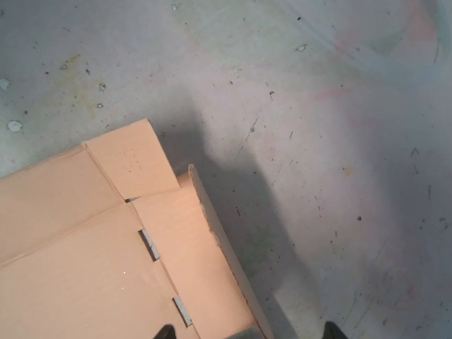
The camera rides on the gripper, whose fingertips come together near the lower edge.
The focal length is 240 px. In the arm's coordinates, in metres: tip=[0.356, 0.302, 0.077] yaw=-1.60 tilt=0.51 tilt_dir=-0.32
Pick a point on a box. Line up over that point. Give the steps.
Box: pixel (50, 268)
Going straight down, the gripper lands at: (230, 287)
Offset right in the image ≈ -0.108 m
Offset up in the image ≈ 0.012 m
Image right, in the arm's axes = (cos(yaw), sin(yaw)) = (cos(-1.60), sin(-1.60)) = (-0.029, -1.000)
Image up, in the arm's axes = (-sin(yaw), cos(yaw)) = (1.000, -0.029)
Move = offset right × image right + offset up × image up = -0.108 × (-0.029, -1.000) + 0.012 × (1.000, -0.029) = (0.015, 0.108) m
New position = tip + move = (0.356, 0.302) + (0.015, 0.108) = (0.371, 0.410) m
Distance to move = √(0.015² + 0.108²) = 0.109 m
Already lined up (within 0.02 m)? 0.109 ≥ 0.02, so no
